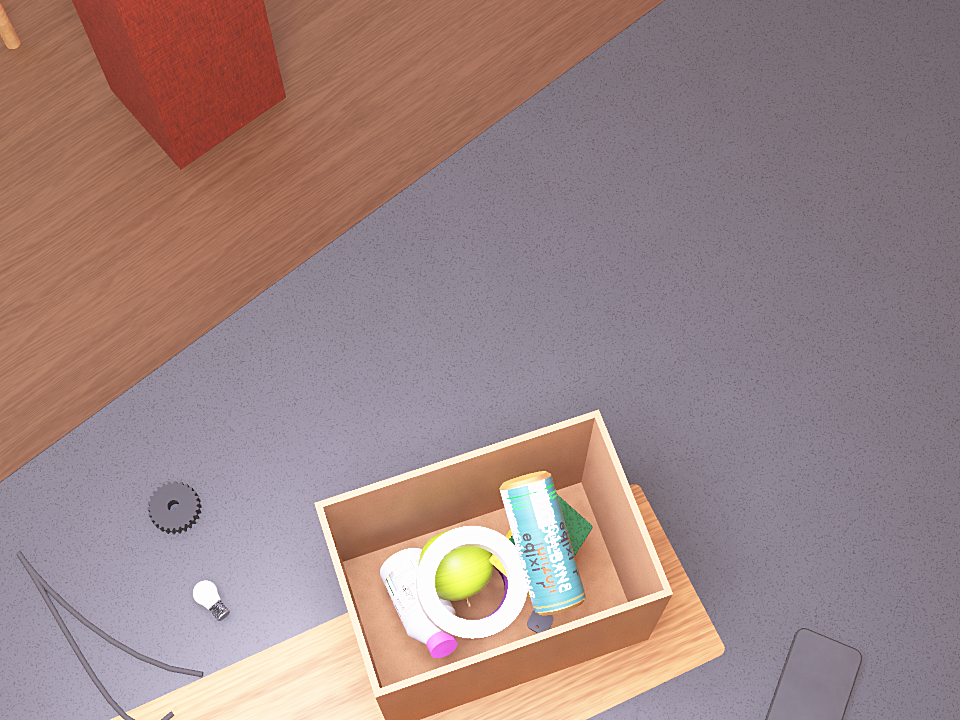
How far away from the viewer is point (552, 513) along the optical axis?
1.378 metres

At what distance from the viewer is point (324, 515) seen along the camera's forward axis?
1.391m

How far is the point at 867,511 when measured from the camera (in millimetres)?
1620

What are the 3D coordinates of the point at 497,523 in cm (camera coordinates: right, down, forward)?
(2.0, 18.6, 161.2)

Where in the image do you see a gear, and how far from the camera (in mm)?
(178, 516), 1603 mm

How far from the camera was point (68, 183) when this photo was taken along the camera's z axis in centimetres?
262.3

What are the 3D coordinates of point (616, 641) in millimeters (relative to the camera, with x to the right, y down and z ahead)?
(145, 299, 1502)

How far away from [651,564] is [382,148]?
1.442m

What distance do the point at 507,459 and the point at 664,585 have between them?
21.0 cm

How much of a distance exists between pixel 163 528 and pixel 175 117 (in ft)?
3.595

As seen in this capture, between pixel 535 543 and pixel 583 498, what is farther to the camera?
pixel 583 498

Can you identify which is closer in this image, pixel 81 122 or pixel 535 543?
pixel 535 543

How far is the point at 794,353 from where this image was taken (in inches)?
66.73

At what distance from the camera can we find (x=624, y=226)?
5.776ft

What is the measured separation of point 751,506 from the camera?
1.623 meters

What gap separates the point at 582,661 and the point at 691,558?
0.567ft

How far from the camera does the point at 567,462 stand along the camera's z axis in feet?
5.054

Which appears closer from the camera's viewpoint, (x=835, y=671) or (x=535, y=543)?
(x=535, y=543)
